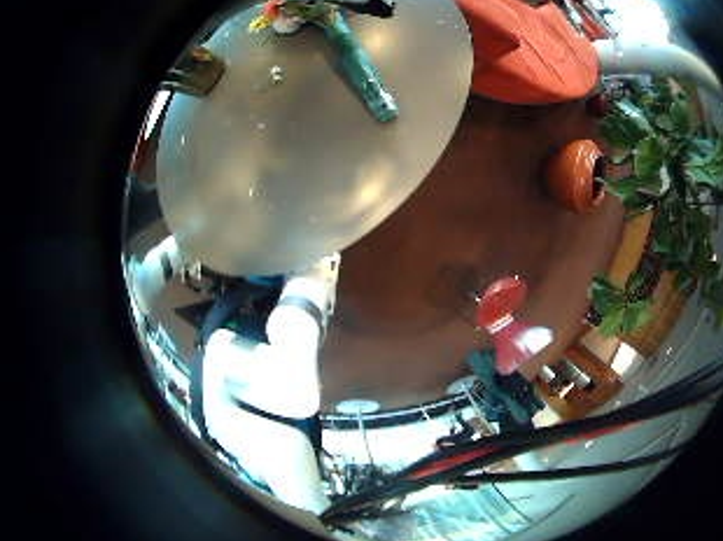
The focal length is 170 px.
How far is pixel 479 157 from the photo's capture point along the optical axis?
2.722 ft

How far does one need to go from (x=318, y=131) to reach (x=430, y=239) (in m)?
1.049

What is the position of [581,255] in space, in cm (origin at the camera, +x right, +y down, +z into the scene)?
(320.9, -3.7, 120.8)

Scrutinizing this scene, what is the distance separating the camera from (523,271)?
1.305 m

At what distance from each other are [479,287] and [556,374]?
6394 millimetres

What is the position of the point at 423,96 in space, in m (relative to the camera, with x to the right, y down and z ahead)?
(0.078, -0.310, 0.207)

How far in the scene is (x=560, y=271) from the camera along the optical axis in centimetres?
133.8

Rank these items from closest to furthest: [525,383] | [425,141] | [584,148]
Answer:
1. [425,141]
2. [584,148]
3. [525,383]

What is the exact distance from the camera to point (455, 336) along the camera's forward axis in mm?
1681

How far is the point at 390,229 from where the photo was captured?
1119 millimetres

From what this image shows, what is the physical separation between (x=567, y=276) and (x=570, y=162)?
2.105 metres

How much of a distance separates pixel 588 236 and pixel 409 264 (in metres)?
2.913

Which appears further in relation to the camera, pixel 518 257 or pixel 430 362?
pixel 430 362

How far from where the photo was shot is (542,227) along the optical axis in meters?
1.042

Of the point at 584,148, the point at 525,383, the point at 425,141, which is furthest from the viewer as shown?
the point at 525,383

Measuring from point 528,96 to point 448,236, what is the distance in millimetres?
1159

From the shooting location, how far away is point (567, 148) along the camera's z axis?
433mm

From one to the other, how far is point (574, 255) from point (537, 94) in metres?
2.399

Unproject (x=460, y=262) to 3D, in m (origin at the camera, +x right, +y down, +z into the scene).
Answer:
(0.767, -0.045, 1.231)

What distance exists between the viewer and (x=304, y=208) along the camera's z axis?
321 mm

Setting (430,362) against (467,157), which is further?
(430,362)

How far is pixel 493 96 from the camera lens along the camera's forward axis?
533 millimetres

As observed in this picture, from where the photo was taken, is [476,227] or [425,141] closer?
[425,141]
